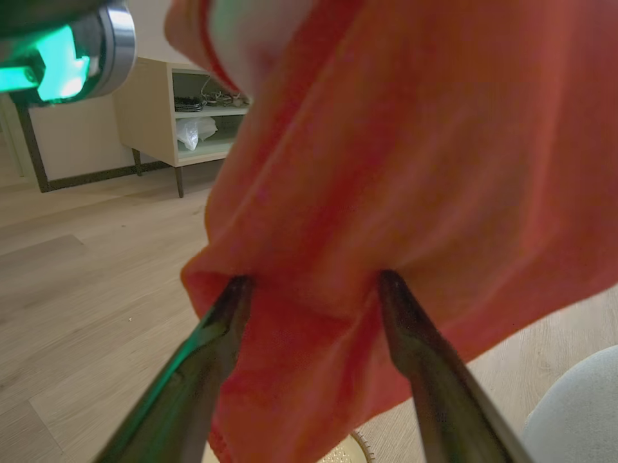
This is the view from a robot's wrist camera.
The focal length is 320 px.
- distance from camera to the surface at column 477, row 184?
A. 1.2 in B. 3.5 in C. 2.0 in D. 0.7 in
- B
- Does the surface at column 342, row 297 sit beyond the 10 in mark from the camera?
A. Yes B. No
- B
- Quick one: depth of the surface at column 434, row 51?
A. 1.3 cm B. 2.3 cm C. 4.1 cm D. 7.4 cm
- D
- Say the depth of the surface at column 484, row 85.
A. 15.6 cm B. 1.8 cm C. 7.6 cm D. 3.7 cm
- C
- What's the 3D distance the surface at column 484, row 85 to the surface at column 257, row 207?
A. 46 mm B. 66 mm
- B
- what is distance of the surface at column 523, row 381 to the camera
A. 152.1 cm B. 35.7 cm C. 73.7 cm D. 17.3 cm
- C
